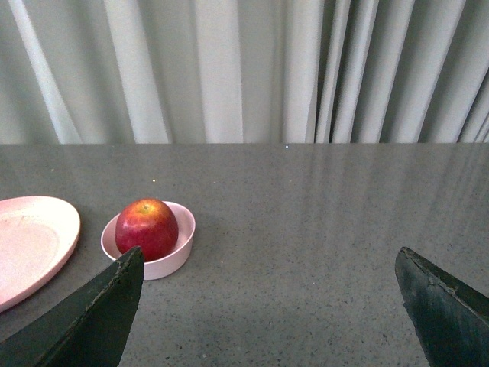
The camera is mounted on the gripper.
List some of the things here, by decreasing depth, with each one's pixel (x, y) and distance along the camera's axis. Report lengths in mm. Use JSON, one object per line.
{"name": "white curtain", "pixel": [72, 71], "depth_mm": 635}
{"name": "pink plate", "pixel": [38, 235], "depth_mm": 444}
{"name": "pink bowl", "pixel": [163, 267], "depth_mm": 372}
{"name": "red apple", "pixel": [149, 224], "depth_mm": 365}

